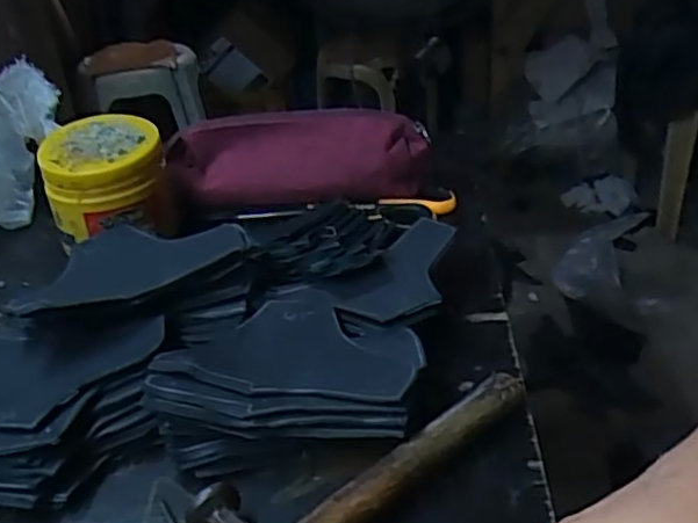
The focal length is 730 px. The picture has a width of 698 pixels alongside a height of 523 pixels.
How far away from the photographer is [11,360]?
43.9 centimetres

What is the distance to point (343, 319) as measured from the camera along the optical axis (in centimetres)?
46.5

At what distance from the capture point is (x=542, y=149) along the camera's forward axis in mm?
1984

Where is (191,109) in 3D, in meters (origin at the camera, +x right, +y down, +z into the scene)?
(-0.411, -0.396, 1.876)

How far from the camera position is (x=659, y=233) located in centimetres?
175.8

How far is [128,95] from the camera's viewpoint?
1.730 metres

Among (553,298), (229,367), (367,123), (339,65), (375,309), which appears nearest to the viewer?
(229,367)

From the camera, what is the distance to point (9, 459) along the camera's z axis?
386 millimetres

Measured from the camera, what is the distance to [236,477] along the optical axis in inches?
15.88

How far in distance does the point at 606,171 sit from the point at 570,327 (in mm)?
553

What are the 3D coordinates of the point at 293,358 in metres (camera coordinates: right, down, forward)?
(-0.033, 0.057, 0.426)

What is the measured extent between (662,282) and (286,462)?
143.4cm

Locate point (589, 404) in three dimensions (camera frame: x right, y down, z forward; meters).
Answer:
(0.456, 0.271, 1.391)

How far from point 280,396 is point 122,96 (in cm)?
148.7

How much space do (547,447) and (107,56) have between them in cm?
144.0

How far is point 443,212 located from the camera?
2.067 ft

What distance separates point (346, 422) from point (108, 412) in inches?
5.41

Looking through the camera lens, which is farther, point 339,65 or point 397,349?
point 339,65

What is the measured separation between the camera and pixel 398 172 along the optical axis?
62.3 cm

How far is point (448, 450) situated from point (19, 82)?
927mm

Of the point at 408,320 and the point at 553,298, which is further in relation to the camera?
the point at 553,298

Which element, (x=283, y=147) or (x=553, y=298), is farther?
(x=553, y=298)

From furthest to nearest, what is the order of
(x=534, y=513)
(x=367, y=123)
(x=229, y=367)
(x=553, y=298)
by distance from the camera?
1. (x=553, y=298)
2. (x=367, y=123)
3. (x=229, y=367)
4. (x=534, y=513)
